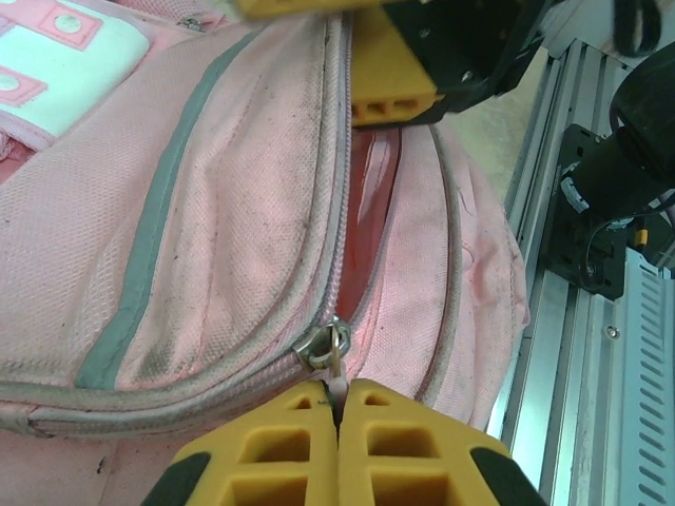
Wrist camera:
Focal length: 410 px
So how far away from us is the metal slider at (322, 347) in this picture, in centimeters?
about 10 cm
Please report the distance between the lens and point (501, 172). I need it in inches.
about 15 in
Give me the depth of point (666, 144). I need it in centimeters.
about 26 cm
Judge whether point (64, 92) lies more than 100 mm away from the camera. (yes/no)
yes
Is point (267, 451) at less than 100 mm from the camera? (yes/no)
yes
